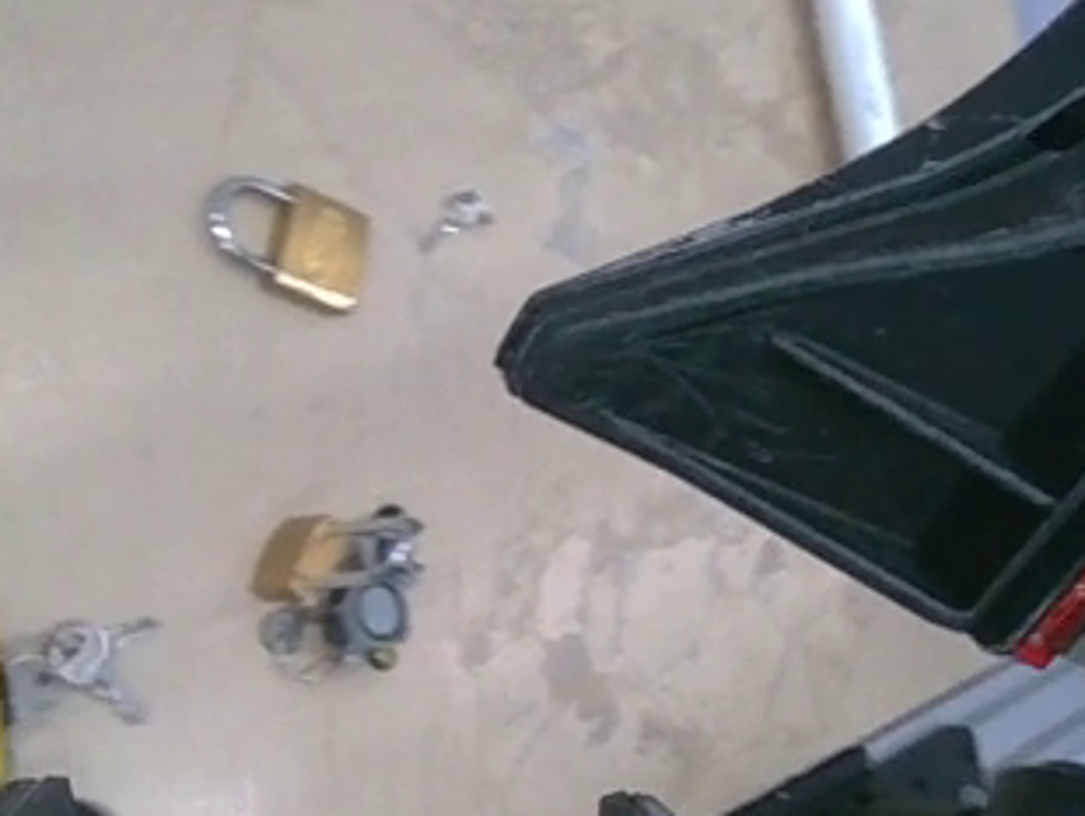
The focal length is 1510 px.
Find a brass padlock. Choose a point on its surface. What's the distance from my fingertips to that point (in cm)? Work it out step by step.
Where the fingertips would meet: pixel (330, 813), depth ≈ 14.8 cm
Brass padlock: pixel (309, 264), depth ≈ 51.0 cm
Ahead = object depth - fingertip depth = 51.0 - 14.8 = 36.2 cm
Right of the fingertips ≈ -2.7 cm
Down from the fingertips ≈ -12.6 cm
Total distance = √(ahead² + right² + down²) = √(36.2² + (-2.7)² + (-12.6)²) = 38.4 cm
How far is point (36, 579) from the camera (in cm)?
45.9
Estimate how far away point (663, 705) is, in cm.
61.8
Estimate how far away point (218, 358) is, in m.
0.500
